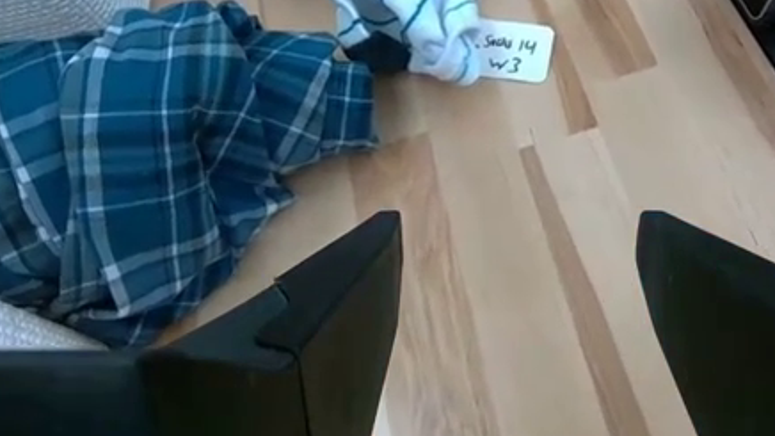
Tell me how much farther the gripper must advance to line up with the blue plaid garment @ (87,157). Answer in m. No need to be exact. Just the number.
0.11

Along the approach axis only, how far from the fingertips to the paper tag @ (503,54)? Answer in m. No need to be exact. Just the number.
0.23

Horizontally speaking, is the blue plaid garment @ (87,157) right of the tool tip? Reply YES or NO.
NO

